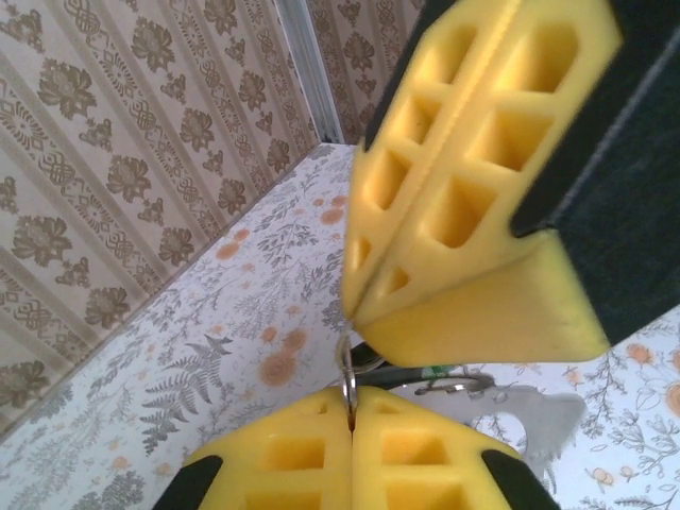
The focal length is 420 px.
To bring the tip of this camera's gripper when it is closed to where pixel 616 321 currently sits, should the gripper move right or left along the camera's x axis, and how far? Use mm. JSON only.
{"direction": "right", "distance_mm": 42}

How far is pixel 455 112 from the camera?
0.067 metres

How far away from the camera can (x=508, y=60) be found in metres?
0.061

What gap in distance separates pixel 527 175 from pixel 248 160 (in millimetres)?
777

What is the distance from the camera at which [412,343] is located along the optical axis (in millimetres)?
74

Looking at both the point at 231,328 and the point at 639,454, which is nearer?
the point at 639,454

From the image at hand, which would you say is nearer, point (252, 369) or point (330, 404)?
point (330, 404)

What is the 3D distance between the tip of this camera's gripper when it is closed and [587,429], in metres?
0.356

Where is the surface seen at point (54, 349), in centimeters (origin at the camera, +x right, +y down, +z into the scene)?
(-40.4, 13.1, 57.3)

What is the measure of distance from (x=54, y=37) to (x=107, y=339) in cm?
41.0

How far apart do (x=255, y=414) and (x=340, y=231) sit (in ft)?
0.996

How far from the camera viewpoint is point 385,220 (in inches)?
2.97

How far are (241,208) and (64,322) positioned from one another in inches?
13.68

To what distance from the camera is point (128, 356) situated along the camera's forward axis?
0.563m

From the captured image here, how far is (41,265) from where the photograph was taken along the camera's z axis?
1.766ft

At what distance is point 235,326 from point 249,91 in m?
0.442

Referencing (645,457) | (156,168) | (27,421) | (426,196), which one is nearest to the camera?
(426,196)

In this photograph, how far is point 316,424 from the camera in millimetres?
73

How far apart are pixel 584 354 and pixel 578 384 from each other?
380 mm

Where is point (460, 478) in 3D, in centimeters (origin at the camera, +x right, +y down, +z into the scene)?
(1.6, 3.1, 5.8)

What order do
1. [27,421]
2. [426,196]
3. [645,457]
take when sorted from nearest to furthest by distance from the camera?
1. [426,196]
2. [645,457]
3. [27,421]

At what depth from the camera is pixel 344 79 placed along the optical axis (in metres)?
0.830

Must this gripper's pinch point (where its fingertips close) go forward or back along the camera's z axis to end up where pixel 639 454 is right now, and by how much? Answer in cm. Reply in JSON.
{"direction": "forward", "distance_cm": 24.0}

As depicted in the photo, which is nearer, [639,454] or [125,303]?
[639,454]

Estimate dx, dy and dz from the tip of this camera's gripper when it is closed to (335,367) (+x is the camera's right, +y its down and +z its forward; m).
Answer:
(-0.011, 0.092, 0.375)

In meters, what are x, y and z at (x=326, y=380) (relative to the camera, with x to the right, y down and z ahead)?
(-0.019, 0.138, 0.457)

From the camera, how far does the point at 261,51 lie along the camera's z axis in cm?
75.4
